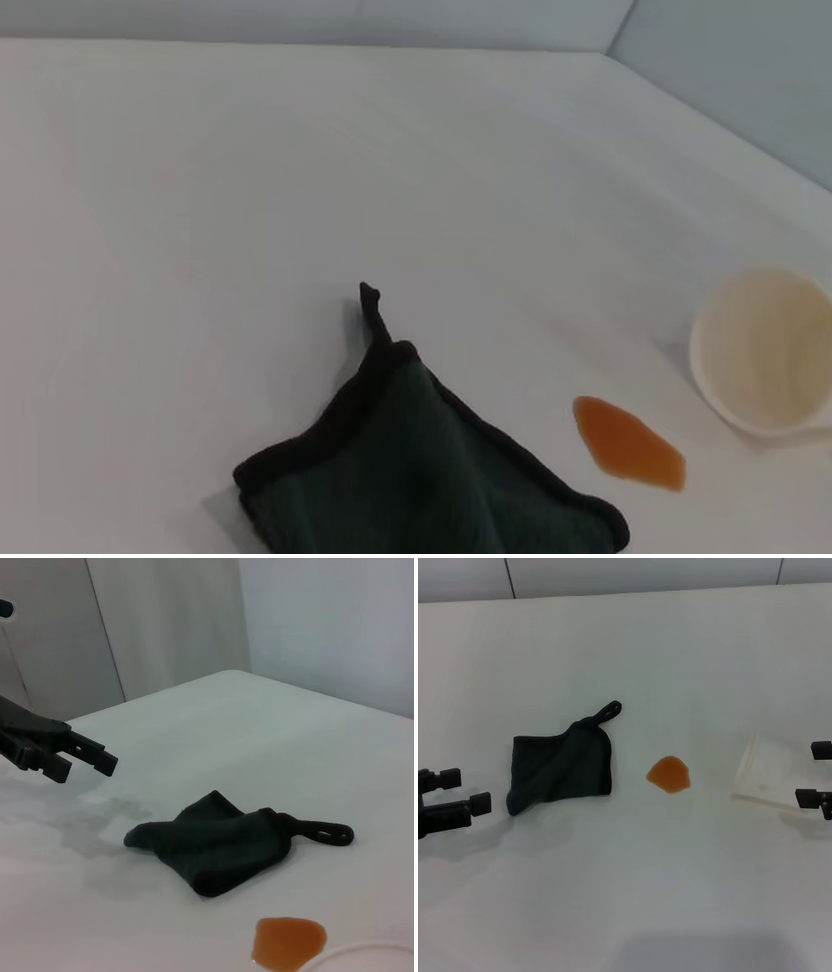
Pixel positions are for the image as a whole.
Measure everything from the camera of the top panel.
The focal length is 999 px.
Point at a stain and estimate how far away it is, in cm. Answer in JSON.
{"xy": [629, 443], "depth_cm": 39.4}
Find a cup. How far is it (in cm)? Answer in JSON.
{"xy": [785, 354], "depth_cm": 43.9}
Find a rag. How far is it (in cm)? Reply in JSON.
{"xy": [414, 473], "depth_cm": 30.0}
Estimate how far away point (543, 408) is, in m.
0.39
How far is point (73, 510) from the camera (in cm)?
25.6
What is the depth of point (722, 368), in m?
0.45
